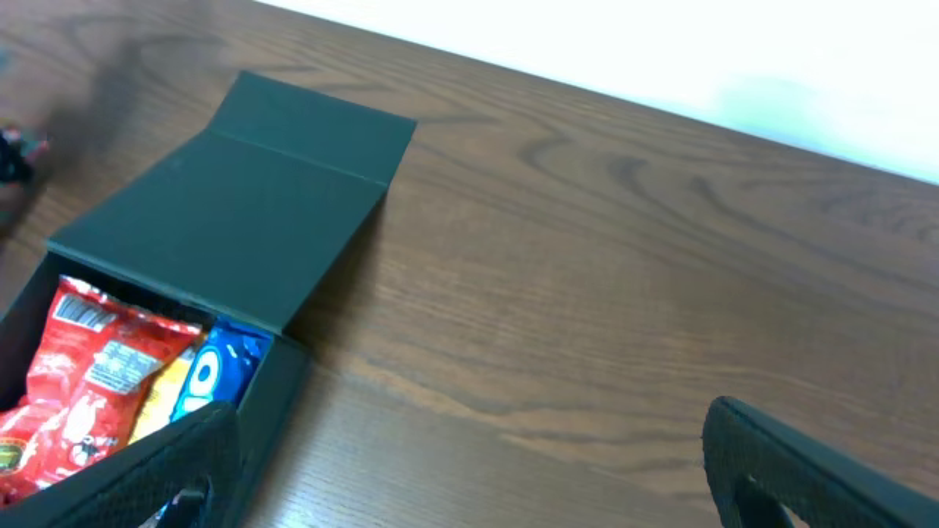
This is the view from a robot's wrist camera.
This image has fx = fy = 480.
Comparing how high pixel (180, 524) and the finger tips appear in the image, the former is lower.
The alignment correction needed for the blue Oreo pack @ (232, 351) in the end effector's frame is 16.4 cm to the left and 12.3 cm down.
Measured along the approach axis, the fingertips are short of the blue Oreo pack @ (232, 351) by 20.2 cm.
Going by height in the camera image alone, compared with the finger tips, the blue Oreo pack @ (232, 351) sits higher.
